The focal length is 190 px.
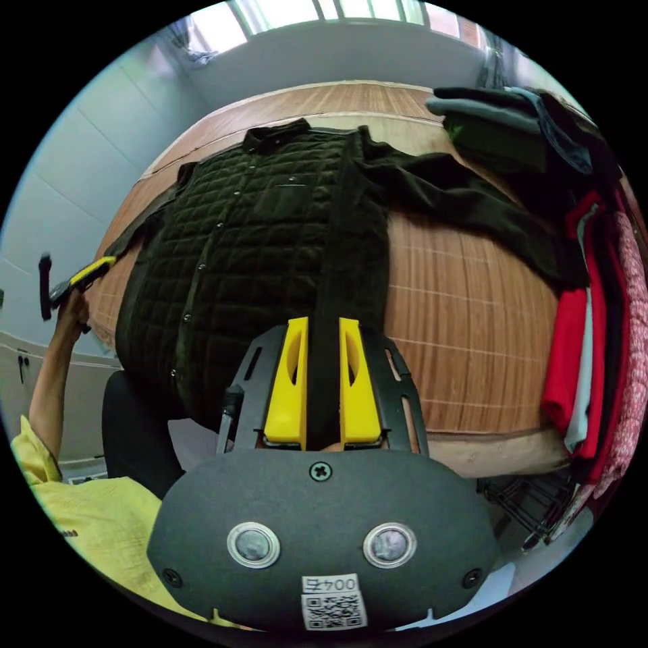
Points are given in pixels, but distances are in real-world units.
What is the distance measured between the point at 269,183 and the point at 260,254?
7.08 inches

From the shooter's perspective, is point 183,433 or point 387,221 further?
point 183,433

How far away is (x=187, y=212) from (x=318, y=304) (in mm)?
412

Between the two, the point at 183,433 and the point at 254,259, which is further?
the point at 183,433

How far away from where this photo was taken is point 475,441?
0.171m

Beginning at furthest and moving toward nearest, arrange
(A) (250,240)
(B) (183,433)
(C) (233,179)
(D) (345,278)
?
(B) (183,433)
(C) (233,179)
(A) (250,240)
(D) (345,278)

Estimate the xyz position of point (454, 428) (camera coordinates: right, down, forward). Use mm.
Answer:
(160, 124, 182)

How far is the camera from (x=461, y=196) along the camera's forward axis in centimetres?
21.0

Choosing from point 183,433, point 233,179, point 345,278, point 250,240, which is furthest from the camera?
point 183,433

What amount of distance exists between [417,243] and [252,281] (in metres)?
0.251

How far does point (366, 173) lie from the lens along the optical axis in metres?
0.243

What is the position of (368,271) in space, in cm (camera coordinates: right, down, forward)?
(5.5, -7.5, 23.1)

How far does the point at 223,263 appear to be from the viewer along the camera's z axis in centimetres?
26.8

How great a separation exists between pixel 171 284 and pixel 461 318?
1.603 ft

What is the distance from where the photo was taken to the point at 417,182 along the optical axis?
0.746ft

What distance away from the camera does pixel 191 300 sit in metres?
0.263

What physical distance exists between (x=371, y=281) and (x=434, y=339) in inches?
4.24

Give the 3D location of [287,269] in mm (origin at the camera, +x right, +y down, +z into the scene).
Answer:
(-53, -83, 250)

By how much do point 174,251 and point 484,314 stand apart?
567 millimetres

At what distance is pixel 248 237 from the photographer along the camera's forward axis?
0.894ft

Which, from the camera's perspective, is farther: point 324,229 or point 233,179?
point 233,179

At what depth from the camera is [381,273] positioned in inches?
8.92

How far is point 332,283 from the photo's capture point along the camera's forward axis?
236mm
